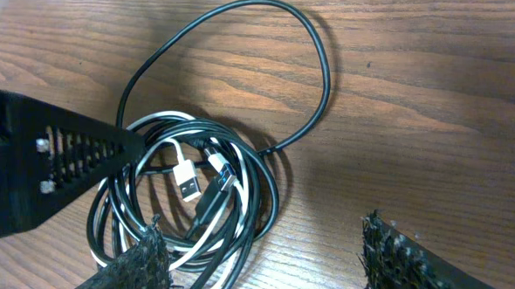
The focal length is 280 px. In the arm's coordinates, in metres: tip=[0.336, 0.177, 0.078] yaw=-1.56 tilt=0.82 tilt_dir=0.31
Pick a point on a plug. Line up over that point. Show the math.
Plug: at (185, 169)
Spot straight below the gripper: (301, 251)
Gap right in the picture ≈ -0.069 m
Gap up in the picture ≈ 0.050 m
Picture right, in the arm's axes = (cos(yaw), sin(yaw)) = (cos(-1.56), sin(-1.56)) = (0.011, -1.000)
Picture up, in the arm's axes = (-sin(yaw), cos(yaw)) = (1.000, 0.011)
Move = gap right × picture right + gap up × picture up = -0.069 × (0.011, -1.000) + 0.050 × (1.000, 0.011) = (0.049, 0.070) m
New position = tip + move = (0.336, 0.177) + (0.049, 0.070) = (0.385, 0.247) m
Length of the move = √(0.049² + 0.070²) = 0.085 m
Lined up before moving (within 0.02 m)? 0.085 ≥ 0.02, so no
